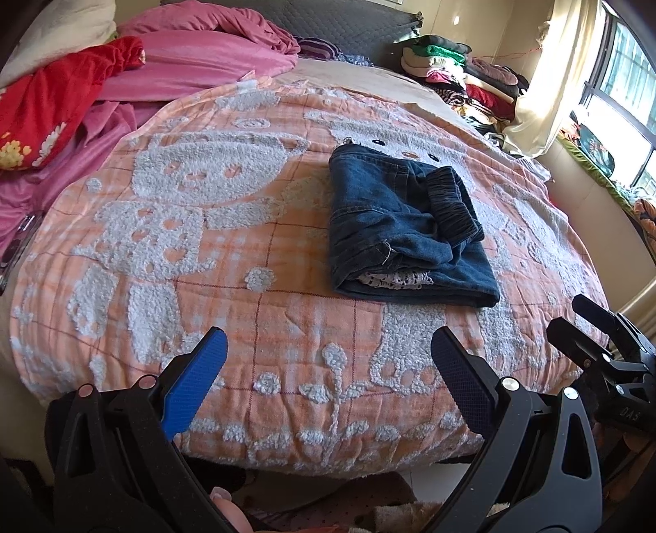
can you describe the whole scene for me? a folded piece of dark blue denim lies on a bed covered with a peach and white patterned blanket, with black grippers reaching in from the bottom and right. pink and red bedding is bunched up at the upper left, and a pile of folded clothes sits at the upper right. there's a window with a pale curtain on the right side.
Taking depth into account, what's the distance between the dark blue denim pants @ <404, 235> and the spot at <256, 178>? A rough figure will do. Around 199mm.
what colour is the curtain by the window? it's a pale cream colour.
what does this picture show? it shows folded denim on a patterned peach blanket on a bed, with black gripper jaws in the foreground.
